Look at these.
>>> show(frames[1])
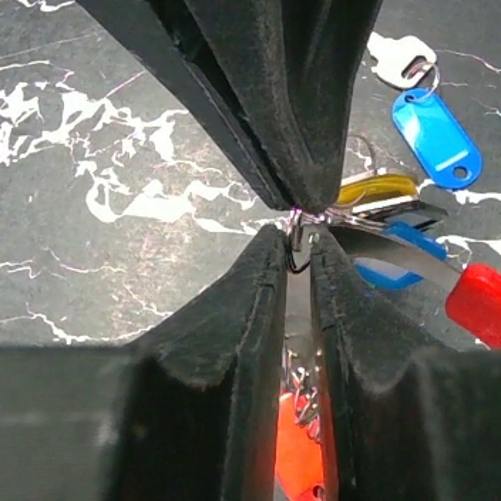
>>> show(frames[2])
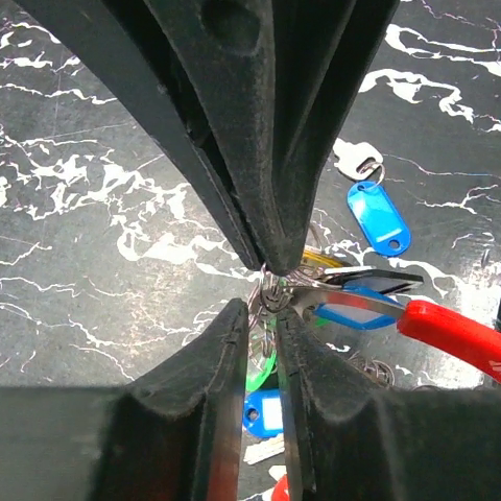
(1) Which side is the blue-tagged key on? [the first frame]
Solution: right
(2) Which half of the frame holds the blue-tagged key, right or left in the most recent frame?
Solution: right
